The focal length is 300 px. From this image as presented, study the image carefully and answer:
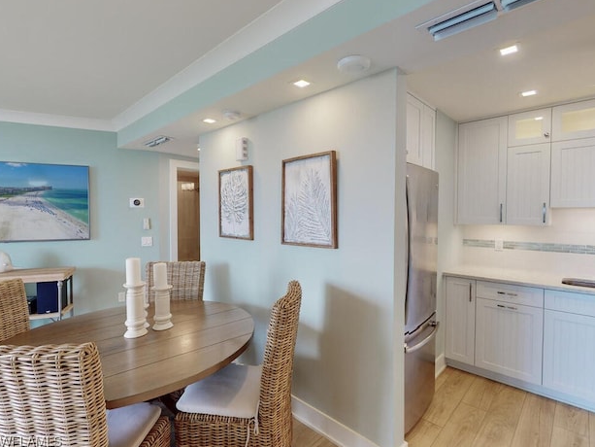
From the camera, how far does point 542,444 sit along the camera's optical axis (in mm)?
1915

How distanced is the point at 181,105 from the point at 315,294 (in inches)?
73.6

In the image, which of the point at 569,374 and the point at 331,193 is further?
the point at 569,374

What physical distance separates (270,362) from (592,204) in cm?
276

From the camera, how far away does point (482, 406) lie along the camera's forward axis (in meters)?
2.30

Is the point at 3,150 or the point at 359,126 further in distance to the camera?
the point at 3,150

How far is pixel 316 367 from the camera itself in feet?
6.82

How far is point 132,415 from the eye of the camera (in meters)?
1.39

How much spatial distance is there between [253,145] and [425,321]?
187cm

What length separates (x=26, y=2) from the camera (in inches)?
61.8

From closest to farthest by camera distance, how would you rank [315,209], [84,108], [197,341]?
1. [197,341]
2. [315,209]
3. [84,108]

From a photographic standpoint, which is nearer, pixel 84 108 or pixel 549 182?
pixel 549 182

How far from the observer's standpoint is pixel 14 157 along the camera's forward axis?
127 inches

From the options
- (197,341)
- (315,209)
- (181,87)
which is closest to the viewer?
(197,341)

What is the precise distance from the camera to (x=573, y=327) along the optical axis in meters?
2.25

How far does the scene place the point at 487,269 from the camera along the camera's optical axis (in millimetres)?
2982

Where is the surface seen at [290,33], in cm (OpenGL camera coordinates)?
(-4, 102, -163)

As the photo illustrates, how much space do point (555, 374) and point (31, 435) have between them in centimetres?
316

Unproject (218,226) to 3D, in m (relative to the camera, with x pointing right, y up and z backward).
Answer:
(-0.74, -0.03, -2.89)

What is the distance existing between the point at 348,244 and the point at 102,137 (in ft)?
11.0

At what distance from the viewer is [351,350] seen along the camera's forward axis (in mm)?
1883

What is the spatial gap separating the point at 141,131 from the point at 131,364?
2494mm

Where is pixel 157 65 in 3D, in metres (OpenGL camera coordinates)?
(-1.04, 1.18, -2.27)
